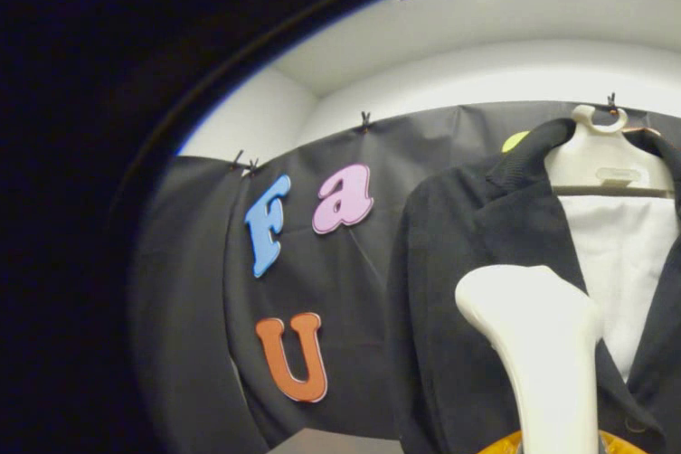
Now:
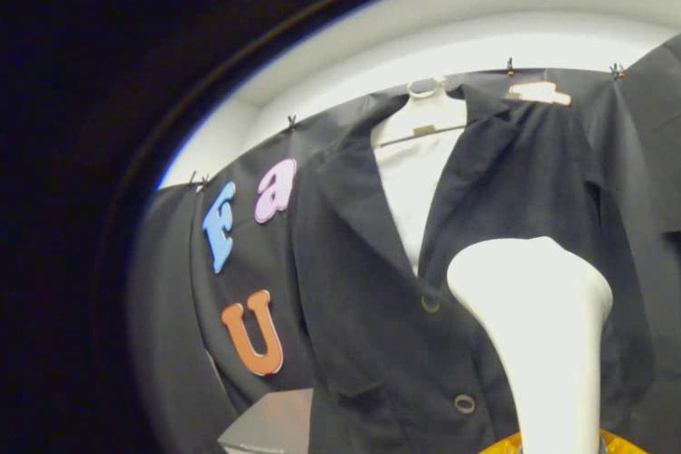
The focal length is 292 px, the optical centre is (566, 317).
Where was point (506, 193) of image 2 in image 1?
out of view
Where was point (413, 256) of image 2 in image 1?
[629, 370]
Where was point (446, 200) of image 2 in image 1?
[676, 305]
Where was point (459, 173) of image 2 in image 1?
out of view
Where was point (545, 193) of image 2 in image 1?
out of view
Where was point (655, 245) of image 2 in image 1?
out of view
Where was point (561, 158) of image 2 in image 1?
out of view
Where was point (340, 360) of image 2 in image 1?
out of view
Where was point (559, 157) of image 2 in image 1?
out of view
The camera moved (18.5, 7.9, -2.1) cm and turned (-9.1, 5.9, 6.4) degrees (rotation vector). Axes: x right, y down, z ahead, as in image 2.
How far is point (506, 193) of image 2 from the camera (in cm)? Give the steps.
Match in image 1: out of view, so can't triangulate
Depth ≈ 27.8 cm
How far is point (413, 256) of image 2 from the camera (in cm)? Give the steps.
Match in image 1: (629, 370)
Lens distortion: too large to triangulate
Depth ≈ 26.1 cm
